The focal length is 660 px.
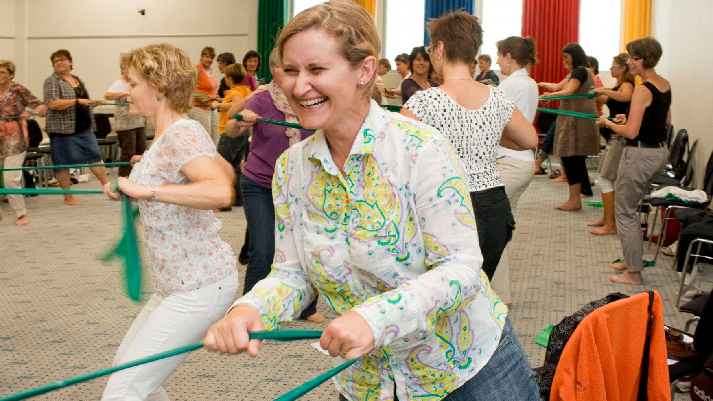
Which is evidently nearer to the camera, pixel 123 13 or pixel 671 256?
pixel 671 256

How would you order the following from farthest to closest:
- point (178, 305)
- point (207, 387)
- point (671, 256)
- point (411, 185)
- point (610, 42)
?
point (610, 42)
point (671, 256)
point (207, 387)
point (178, 305)
point (411, 185)

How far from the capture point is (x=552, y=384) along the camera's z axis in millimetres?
2053

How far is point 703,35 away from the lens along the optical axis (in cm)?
674

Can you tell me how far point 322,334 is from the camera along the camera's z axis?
1047mm

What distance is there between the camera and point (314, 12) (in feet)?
3.86

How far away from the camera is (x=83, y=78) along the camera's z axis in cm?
1305

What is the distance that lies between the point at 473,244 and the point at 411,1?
11751 millimetres

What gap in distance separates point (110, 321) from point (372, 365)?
10.5ft

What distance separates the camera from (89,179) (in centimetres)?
977

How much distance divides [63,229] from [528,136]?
5347 millimetres

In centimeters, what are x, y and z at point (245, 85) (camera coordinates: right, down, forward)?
(-109, -113, 646)

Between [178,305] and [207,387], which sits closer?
[178,305]

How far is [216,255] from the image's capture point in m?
2.17

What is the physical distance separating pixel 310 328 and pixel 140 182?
1.93 m

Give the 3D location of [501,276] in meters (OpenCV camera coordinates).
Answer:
(0.90, 0.47, 4.05)

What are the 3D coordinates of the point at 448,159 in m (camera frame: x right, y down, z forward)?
(0.17, -0.08, 1.22)

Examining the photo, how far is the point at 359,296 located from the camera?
128 centimetres

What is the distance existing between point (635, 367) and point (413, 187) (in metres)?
1.37

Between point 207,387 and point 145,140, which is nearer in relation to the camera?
point 207,387

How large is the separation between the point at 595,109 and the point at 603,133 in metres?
1.43

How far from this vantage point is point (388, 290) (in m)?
1.24

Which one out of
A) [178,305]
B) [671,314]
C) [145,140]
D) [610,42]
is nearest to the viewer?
[178,305]
